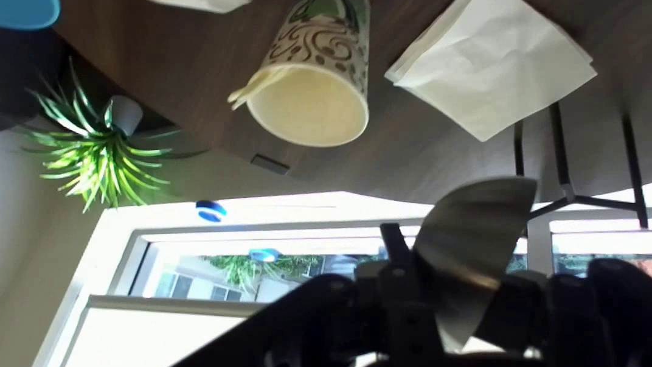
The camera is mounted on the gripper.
At what distance from the camera does the point at (37,190) appear (feet)? 4.7 ft
Measure how far the patterned cup at (321,43) and the point at (466,210) are from each other. I need it in feet. 0.6 ft
need distance the point at (54,349) to the point at (81,66)
I need it in feet. 2.6 ft
How far is the point at (185,206) away from the point at (90,313) (feet)? 1.4 ft
If I drew a straight line from the point at (142,137) to the point at (37,190), how long would it be (feet)? 1.8 ft
